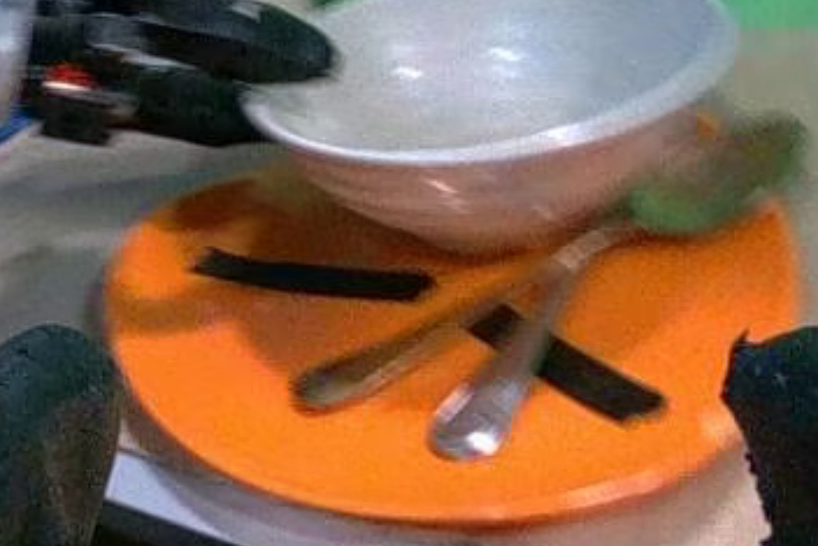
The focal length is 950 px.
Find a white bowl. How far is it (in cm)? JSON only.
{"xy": [498, 96], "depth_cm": 36.7}
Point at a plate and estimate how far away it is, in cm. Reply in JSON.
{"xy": [210, 351], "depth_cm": 31.0}
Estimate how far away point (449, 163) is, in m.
0.253
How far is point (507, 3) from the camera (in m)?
0.369
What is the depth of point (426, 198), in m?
0.272
